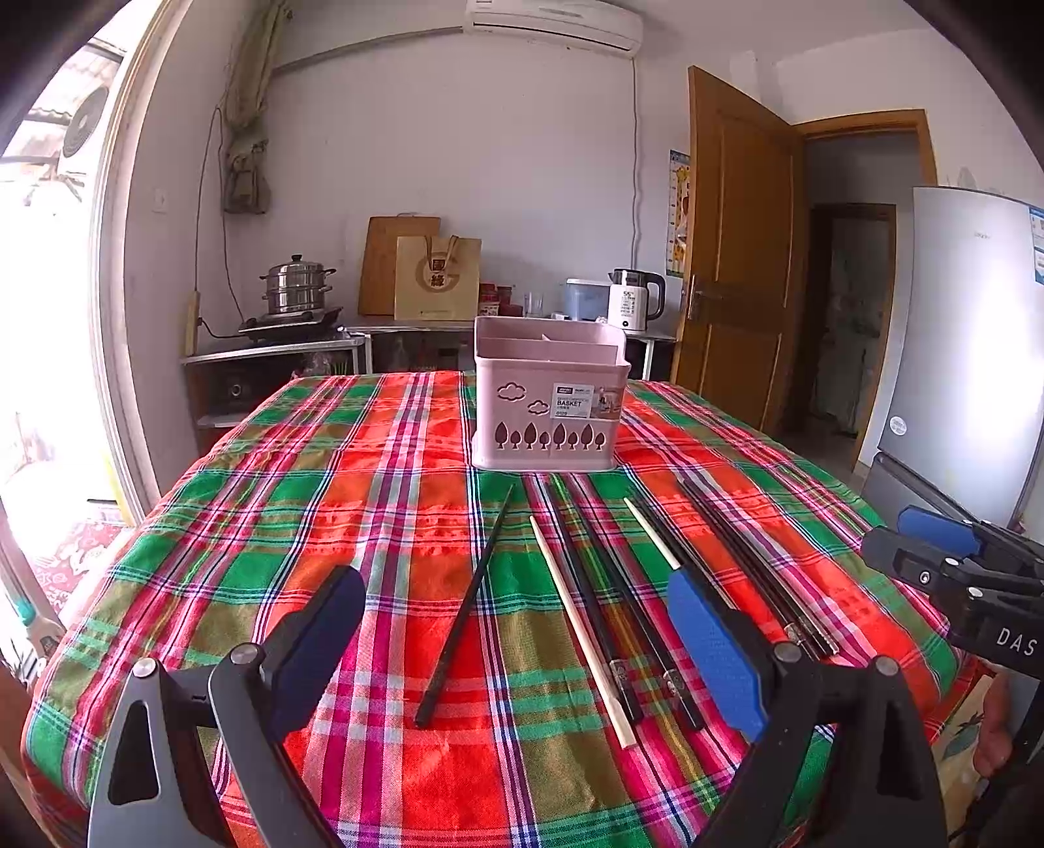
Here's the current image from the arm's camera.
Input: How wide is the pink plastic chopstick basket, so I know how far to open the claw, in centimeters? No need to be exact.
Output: 14
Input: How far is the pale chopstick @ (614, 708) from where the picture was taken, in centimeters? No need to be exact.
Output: 16
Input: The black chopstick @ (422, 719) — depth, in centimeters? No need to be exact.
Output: 15
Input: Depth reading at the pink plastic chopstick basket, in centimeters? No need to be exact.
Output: 36
